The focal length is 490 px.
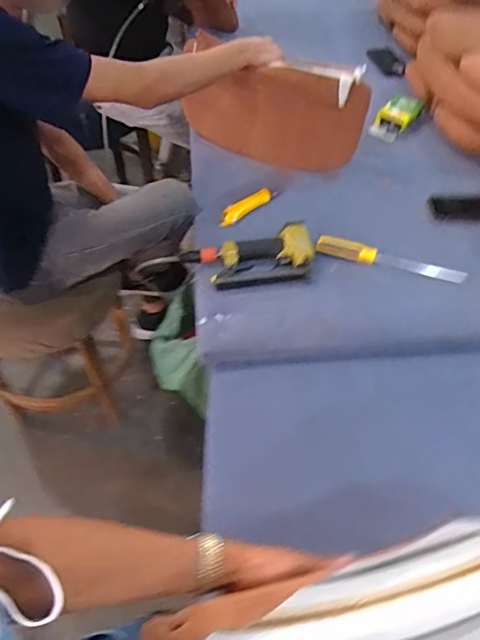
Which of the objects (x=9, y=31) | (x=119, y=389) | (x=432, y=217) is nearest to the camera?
(x=9, y=31)

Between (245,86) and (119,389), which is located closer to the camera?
(245,86)

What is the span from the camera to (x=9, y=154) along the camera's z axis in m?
1.417

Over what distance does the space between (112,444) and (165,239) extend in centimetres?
84.6

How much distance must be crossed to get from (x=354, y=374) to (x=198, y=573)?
462mm

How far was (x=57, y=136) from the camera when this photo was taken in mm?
1233

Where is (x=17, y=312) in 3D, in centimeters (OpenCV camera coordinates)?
(-51.4, -1.7, 112.9)

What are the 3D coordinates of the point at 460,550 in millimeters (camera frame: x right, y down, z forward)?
(220, 230, 488)

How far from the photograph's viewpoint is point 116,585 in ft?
1.481

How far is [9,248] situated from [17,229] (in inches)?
5.46

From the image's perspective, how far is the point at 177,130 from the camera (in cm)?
170.1

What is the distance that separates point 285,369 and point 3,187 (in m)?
1.220

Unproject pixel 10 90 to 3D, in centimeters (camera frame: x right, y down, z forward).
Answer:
(-40.7, -40.6, 86.7)

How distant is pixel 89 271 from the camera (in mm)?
1084

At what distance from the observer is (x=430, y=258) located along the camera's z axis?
3.120 feet

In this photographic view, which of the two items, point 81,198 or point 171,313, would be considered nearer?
point 171,313

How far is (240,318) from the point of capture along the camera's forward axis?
2.864 ft

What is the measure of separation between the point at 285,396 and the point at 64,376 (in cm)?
115.5

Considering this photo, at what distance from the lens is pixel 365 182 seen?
3.537 feet

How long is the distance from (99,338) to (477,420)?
1332 mm

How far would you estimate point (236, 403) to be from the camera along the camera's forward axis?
839mm

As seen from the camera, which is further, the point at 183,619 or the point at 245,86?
the point at 245,86

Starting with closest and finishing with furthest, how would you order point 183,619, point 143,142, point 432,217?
1. point 183,619
2. point 432,217
3. point 143,142
